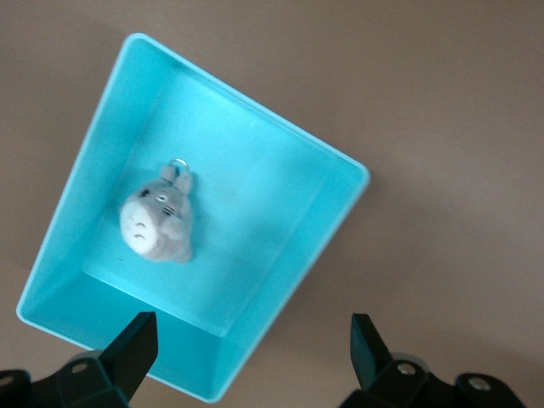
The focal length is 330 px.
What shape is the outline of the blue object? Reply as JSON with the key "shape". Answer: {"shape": "rectangle"}
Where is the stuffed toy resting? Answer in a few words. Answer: inside the blue tray
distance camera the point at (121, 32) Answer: 14.1 inches
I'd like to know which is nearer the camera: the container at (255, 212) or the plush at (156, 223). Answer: the plush
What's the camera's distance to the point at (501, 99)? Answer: 15.0 inches
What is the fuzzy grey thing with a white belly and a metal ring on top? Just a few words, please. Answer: a plush keychain
